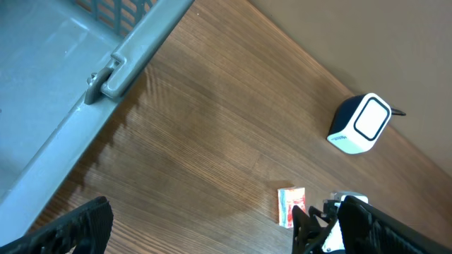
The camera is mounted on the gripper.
The straight-line distance between the gripper tips and the red packet is 39.0 cm.
